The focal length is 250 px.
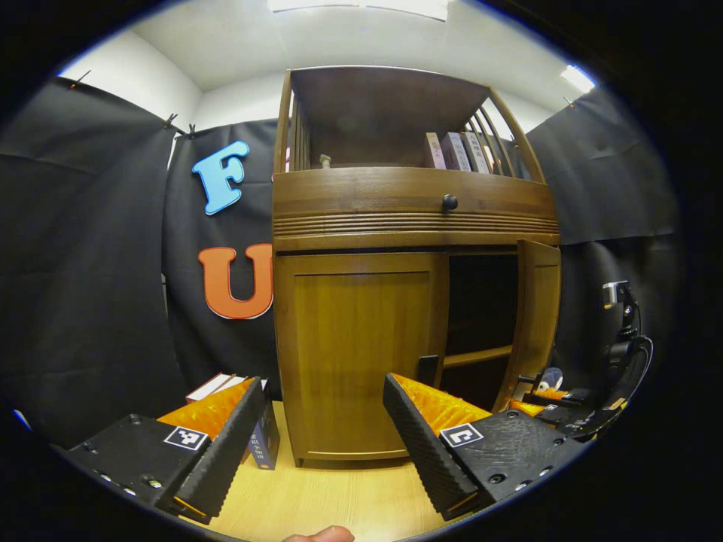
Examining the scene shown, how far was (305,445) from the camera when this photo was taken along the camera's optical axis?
0.37 m

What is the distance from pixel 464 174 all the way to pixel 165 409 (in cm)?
119.1

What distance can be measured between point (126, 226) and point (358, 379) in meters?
0.84

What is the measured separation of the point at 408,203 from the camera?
0.36 meters

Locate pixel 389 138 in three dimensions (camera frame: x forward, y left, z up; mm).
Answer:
(766, -122, 552)

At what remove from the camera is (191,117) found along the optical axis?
1.02 metres

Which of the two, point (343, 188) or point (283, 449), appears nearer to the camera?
point (343, 188)

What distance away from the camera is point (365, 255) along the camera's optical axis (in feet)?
1.15

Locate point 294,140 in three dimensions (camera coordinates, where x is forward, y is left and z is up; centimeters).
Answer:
(47.6, 14.8, 35.3)

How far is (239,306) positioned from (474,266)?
2.468 ft

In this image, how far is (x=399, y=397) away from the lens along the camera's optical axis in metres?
0.12

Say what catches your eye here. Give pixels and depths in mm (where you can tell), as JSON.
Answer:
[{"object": "shelf", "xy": [477, 355], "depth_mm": 385}, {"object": "round knob", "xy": [449, 202], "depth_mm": 350}, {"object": "shoe cabinet", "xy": [412, 263], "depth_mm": 359}, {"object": "dark handle", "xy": [427, 370], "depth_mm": 361}, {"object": "pale wooden table", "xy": [315, 500]}]

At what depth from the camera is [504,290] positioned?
0.39 m

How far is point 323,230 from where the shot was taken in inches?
13.60

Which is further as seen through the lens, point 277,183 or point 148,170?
point 148,170

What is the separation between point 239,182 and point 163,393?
970 mm

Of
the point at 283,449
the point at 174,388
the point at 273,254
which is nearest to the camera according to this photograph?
the point at 273,254

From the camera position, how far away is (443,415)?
0.09m
